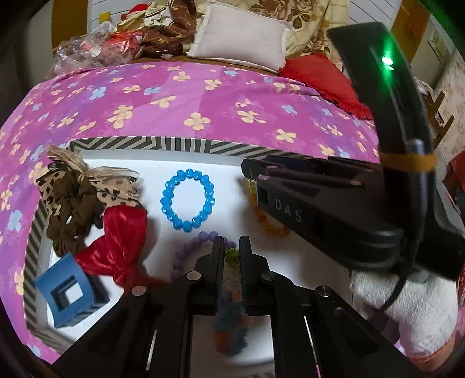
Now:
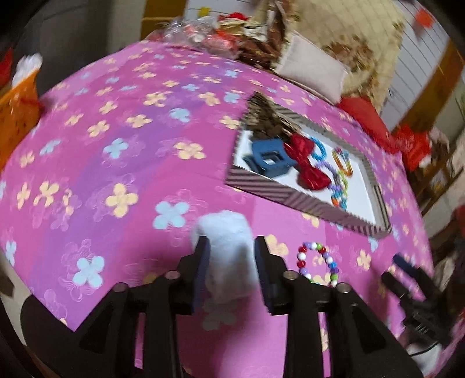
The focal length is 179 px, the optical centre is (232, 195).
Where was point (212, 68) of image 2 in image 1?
[82, 95]
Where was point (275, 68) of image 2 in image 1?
[188, 51]
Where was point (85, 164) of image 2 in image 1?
out of view
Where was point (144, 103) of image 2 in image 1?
[1, 208]
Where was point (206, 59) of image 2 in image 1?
[86, 81]
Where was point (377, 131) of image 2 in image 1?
[342, 94]
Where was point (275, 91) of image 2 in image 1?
[159, 88]
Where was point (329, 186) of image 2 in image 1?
hidden
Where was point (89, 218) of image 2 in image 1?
out of view
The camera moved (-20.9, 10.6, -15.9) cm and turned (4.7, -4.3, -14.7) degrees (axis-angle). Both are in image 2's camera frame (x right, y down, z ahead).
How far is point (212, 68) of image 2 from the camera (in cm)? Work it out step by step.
In image 1: (82, 95)
Lens distortion: too large to triangulate
Depth by eye ~ 46.8 cm
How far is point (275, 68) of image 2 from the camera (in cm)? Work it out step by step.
In image 1: (188, 51)
Lens distortion: too large to triangulate
Depth by eye ~ 75.1 cm
